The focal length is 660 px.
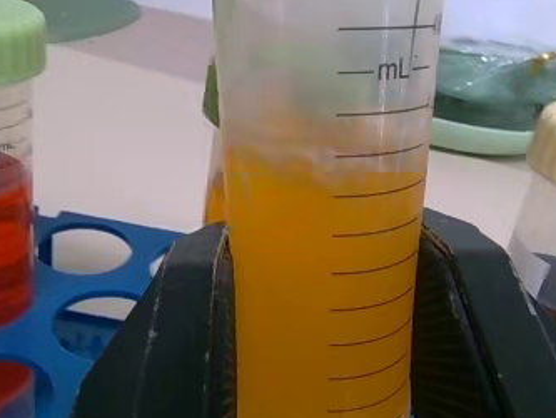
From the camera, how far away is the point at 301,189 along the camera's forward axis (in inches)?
2.98

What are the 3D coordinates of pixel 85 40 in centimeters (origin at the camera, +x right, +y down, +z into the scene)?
(-16.9, -14.8, 56.8)

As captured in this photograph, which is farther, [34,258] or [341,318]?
[34,258]

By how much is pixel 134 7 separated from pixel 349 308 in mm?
649

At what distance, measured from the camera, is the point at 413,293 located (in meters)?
0.085

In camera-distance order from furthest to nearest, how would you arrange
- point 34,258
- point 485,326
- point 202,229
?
point 34,258, point 202,229, point 485,326

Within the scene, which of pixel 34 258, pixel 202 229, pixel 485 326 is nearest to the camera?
pixel 485 326

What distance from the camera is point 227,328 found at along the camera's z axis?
0.240 ft

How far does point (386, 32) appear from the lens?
72mm

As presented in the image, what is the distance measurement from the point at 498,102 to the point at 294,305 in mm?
425

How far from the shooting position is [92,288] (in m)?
0.175

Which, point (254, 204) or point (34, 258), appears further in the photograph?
point (34, 258)

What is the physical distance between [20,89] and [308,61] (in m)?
0.087

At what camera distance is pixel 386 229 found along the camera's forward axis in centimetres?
7.8

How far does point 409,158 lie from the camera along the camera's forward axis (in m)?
0.077

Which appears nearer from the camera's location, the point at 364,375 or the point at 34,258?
the point at 364,375

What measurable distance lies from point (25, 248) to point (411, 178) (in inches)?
4.34

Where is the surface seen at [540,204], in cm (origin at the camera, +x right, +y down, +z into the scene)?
(5.3, -0.1, 13.6)

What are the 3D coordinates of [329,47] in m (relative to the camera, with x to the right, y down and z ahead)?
(0.005, -0.018, 0.071)

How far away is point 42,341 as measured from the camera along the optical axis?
155mm

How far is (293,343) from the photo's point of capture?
0.081 metres
